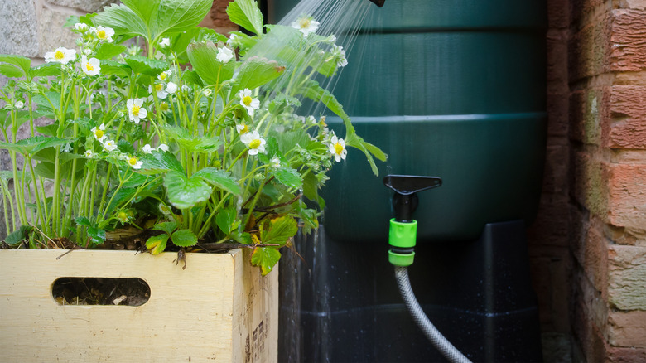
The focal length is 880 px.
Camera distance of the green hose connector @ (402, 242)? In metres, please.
The depth is 1.086 metres.

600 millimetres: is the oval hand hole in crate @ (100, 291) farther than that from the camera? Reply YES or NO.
YES

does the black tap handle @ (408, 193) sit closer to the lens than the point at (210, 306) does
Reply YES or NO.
NO

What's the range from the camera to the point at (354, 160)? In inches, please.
Around 44.0 inches.

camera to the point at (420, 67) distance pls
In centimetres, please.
It's 110.1 centimetres away.

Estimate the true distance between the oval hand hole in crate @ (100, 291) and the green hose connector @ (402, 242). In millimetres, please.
They're about 410 millimetres apart.

